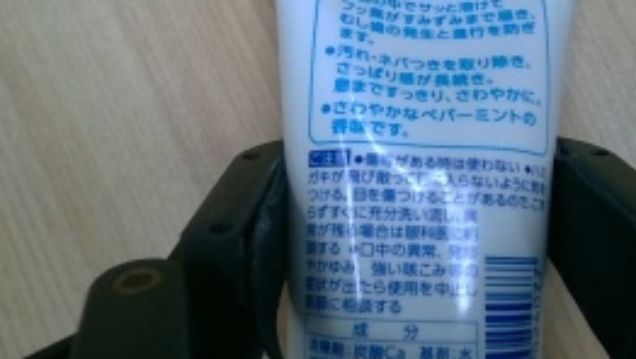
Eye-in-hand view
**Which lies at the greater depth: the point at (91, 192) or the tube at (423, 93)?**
the point at (91, 192)

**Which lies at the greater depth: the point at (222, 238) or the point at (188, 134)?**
the point at (188, 134)

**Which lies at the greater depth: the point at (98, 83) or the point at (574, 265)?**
the point at (98, 83)

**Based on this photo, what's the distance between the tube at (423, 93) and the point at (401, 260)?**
0.025 meters

